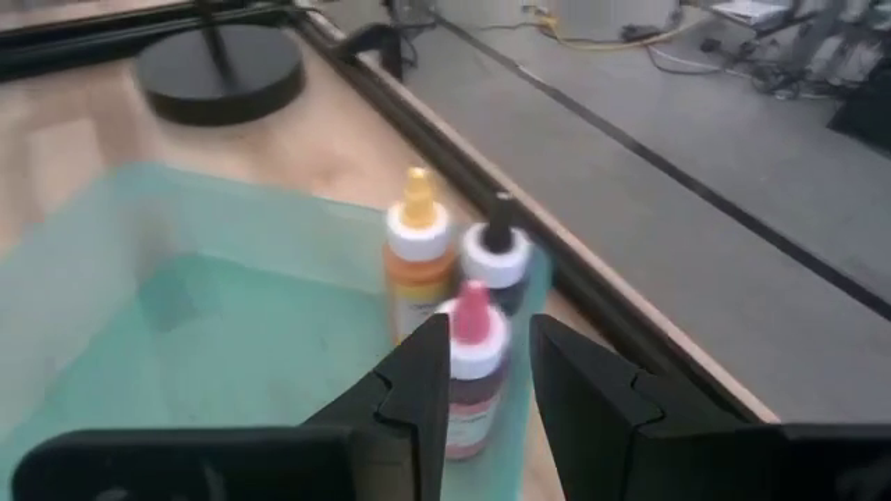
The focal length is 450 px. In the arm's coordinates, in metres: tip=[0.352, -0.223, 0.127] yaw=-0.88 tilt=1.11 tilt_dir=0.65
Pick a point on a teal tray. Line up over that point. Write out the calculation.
Teal tray: pixel (192, 301)
Where the gripper would land: (446, 493)
Offset right in the image ≈ -0.156 m
Offset up in the image ≈ 0.105 m
Image right, in the arm's axes = (cos(yaw), sin(yaw)) = (cos(-0.88), sin(-0.88)) = (0.637, -0.771)
Image up, in the arm's axes = (-sin(yaw), cos(yaw)) = (0.771, 0.637)
Move = offset right · image right + offset up · image up = -0.156 · (0.637, -0.771) + 0.105 · (0.771, 0.637) = (-0.018, 0.187) m
New position = tip + move = (0.352, -0.223) + (-0.018, 0.187) = (0.334, -0.036) m
Length of the move = √((-0.018)² + 0.187²) = 0.188 m
Lined up already (within 0.02 m)? 0.188 ≥ 0.02, so no
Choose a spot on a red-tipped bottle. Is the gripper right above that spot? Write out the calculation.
Red-tipped bottle: pixel (478, 320)
Where the gripper would land: (446, 493)
Offset right in the image ≈ 0.002 m
Offset up in the image ≈ 0.024 m
Image right, in the arm's axes = (cos(yaw), sin(yaw)) = (cos(-0.88), sin(-0.88)) = (0.637, -0.771)
Image up, in the arm's axes = (-sin(yaw), cos(yaw)) = (0.771, 0.637)
Move = offset right · image right + offset up · image up = 0.002 · (0.637, -0.771) + 0.024 · (0.771, 0.637) = (0.020, 0.014) m
New position = tip + move = (0.352, -0.223) + (0.020, 0.014) = (0.372, -0.209) m
Length of the move = √(0.020² + 0.014²) = 0.024 m
Lined up (within 0.02 m)? 0.024 ≥ 0.02, so no
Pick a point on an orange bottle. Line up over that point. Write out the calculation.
Orange bottle: pixel (419, 249)
Where the gripper would land: (446, 493)
Offset right in the image ≈ -0.019 m
Offset up in the image ≈ 0.071 m
Image right, in the arm's axes = (cos(yaw), sin(yaw)) = (cos(-0.88), sin(-0.88)) = (0.637, -0.771)
Image up, in the arm's axes = (-sin(yaw), cos(yaw)) = (0.771, 0.637)
Move = offset right · image right + offset up · image up = -0.019 · (0.637, -0.771) + 0.071 · (0.771, 0.637) = (0.043, 0.060) m
New position = tip + move = (0.352, -0.223) + (0.043, 0.060) = (0.395, -0.163) m
Length of the move = √(0.043² + 0.060²) = 0.074 m
Lined up already (within 0.02 m)? 0.074 ≥ 0.02, so no
